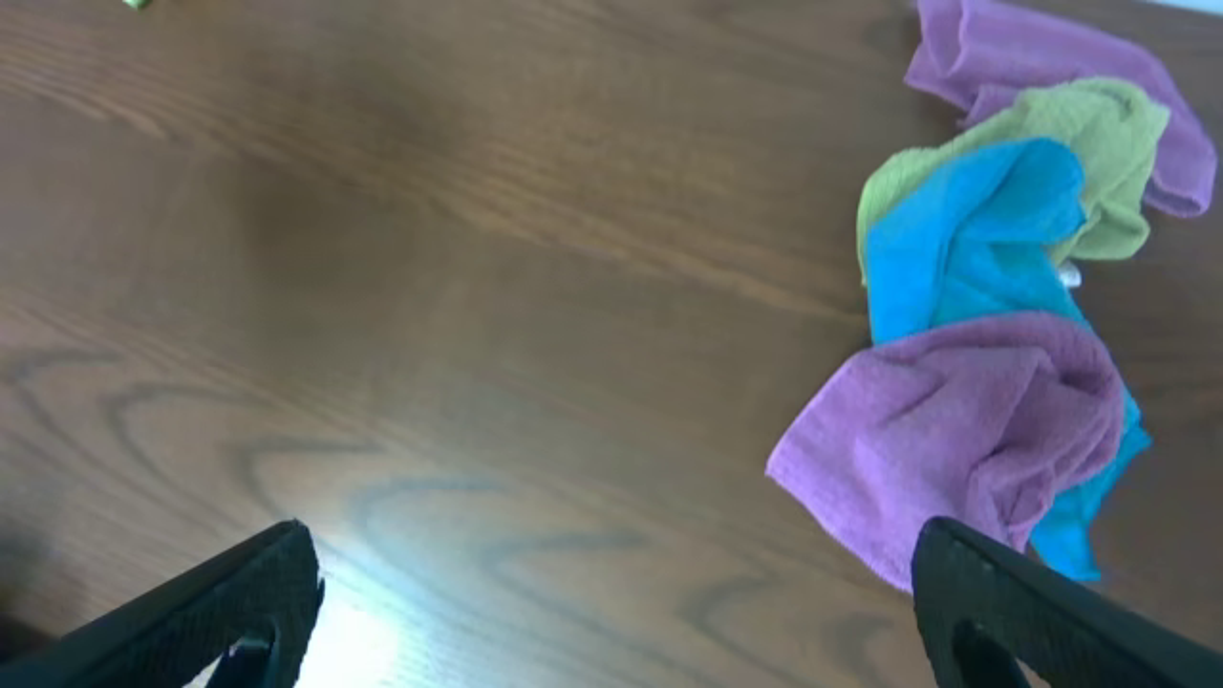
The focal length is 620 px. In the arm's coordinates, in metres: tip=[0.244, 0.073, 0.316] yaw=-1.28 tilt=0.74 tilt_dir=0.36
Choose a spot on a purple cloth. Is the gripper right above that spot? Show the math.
Purple cloth: pixel (962, 421)
Where the gripper would land: (636, 547)
Offset right in the image ≈ 0.192 m
Offset up in the image ≈ 0.072 m
Image right, in the arm's axes = (cos(yaw), sin(yaw)) = (cos(-1.28), sin(-1.28)) = (0.287, -0.958)
Image up, in the arm's axes = (-sin(yaw), cos(yaw)) = (0.958, 0.287)
Move = offset right * image right + offset up * image up = 0.192 * (0.287, -0.958) + 0.072 * (0.958, 0.287) = (0.124, -0.163) m
Target = tip + move = (0.244, 0.073) + (0.124, -0.163) = (0.368, -0.090) m
Length of the move = sqrt(0.124^2 + (-0.163)^2) = 0.205 m
Lined up (within 0.02 m)? 0.205 >= 0.02, so no
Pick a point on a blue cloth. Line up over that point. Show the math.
Blue cloth: pixel (958, 258)
Where the gripper would land: (636, 547)
Offset right in the image ≈ 0.209 m
Offset up in the image ≈ 0.179 m
Image right, in the arm's axes = (cos(yaw), sin(yaw)) = (cos(-1.28), sin(-1.28)) = (0.287, -0.958)
Image up, in the arm's axes = (-sin(yaw), cos(yaw)) = (0.958, 0.287)
Move = offset right * image right + offset up * image up = 0.209 * (0.287, -0.958) + 0.179 * (0.958, 0.287) = (0.231, -0.149) m
Target = tip + move = (0.244, 0.073) + (0.231, -0.149) = (0.475, -0.076) m
Length of the move = sqrt(0.231^2 + (-0.149)^2) = 0.275 m
Lined up already (within 0.02 m)? 0.275 >= 0.02, so no
